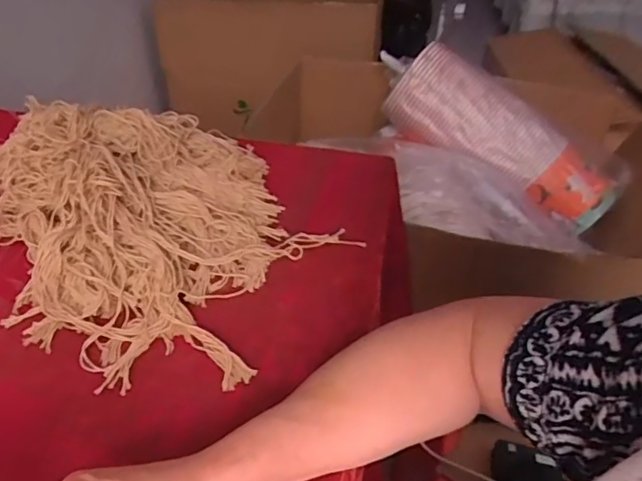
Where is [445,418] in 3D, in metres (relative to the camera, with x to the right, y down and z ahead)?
(0.083, 0.119, 0.355)

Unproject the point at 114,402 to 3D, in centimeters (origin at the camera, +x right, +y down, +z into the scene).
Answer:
(-15.5, 12.1, 38.1)

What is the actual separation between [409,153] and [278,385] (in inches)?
25.22

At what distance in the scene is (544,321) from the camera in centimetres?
33.1

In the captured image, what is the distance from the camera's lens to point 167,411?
381mm

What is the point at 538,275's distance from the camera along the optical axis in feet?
2.407

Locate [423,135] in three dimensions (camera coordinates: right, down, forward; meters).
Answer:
(0.199, -0.204, 1.028)

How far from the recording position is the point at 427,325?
0.375 meters

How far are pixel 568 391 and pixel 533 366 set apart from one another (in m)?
0.026

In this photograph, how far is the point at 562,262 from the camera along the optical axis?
0.729 m

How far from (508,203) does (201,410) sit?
66.7 cm

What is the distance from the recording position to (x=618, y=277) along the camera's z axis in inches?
29.00

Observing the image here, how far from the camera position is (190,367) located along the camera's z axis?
40.9 cm

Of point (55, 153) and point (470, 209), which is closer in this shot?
point (55, 153)

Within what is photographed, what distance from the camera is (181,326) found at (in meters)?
0.426

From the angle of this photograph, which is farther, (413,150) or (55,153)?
(413,150)

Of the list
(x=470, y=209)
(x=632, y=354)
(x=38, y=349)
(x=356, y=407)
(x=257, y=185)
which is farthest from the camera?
(x=470, y=209)

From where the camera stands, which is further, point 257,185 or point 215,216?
point 257,185

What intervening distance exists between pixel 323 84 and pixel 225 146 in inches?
23.71

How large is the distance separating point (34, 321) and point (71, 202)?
0.360 feet

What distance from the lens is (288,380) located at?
1.315ft

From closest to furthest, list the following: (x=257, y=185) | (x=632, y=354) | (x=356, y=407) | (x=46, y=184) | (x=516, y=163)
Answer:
(x=632, y=354)
(x=356, y=407)
(x=46, y=184)
(x=257, y=185)
(x=516, y=163)

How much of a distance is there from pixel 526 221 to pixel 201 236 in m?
0.590
